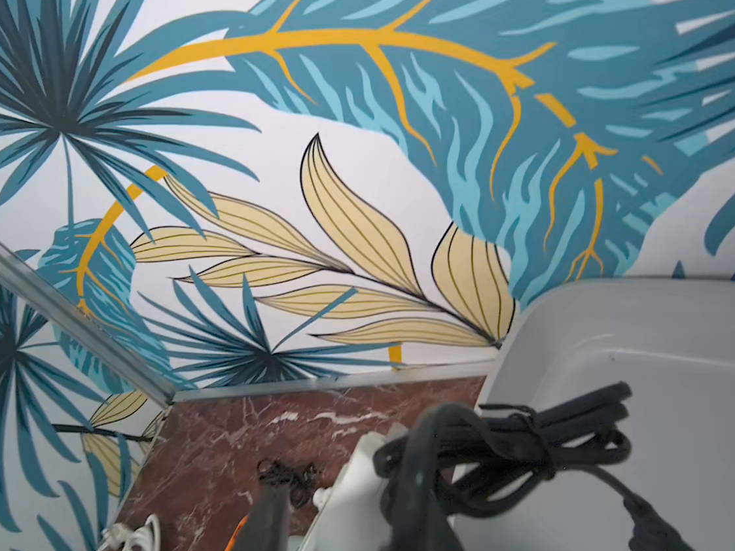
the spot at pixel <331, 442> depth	609mm
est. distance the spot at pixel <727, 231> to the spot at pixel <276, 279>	478mm
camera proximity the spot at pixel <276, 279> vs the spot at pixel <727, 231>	the spot at pixel <727, 231>
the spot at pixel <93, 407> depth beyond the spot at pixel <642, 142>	393mm
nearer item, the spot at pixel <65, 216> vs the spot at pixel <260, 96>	the spot at pixel <260, 96>
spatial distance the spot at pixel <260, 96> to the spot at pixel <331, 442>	424mm
